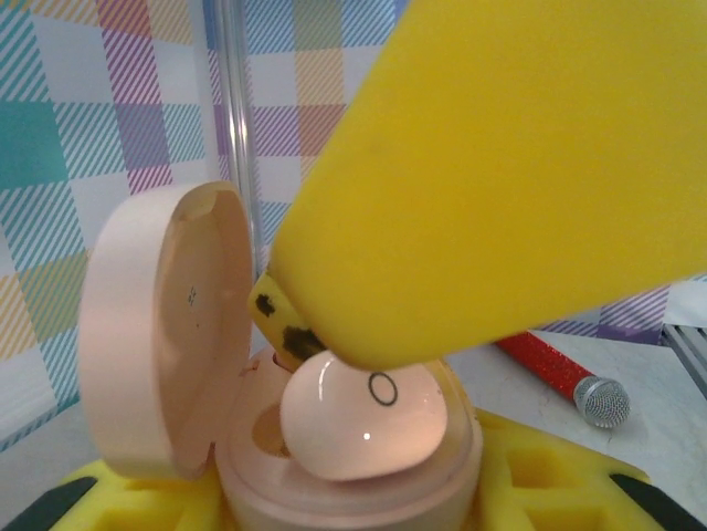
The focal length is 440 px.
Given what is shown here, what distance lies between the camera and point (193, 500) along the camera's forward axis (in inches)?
2.16

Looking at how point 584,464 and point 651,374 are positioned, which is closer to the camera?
point 584,464

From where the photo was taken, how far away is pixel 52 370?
0.515 metres

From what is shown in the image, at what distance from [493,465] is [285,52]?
80.4 cm

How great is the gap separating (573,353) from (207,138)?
678 mm

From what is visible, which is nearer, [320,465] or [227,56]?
[320,465]

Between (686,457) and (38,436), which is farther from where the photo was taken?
(38,436)

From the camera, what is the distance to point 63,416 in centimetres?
49.5

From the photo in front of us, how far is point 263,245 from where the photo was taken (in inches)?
34.82

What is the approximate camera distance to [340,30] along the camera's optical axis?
2.318ft

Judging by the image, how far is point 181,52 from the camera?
678mm

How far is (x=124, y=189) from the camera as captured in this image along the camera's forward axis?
59.9 cm

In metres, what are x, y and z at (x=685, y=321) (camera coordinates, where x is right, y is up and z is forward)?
(0.527, -0.085, 0.668)

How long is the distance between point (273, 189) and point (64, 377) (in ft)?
1.539

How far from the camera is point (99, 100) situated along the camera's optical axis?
21.61 inches

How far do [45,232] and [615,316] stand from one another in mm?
820

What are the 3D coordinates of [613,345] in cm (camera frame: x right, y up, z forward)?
(38.4, -11.3, 61.9)
